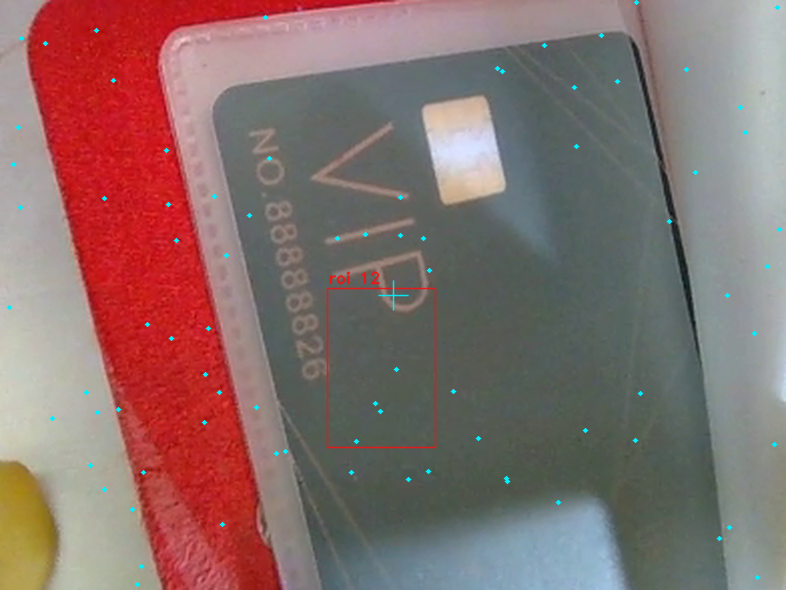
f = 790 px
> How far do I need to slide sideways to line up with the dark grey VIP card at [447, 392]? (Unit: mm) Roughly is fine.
Right: 3 mm
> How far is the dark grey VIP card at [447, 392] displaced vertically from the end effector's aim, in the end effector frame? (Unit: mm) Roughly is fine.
Up: 13 mm
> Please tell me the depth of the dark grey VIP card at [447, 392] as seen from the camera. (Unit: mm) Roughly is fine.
92 mm
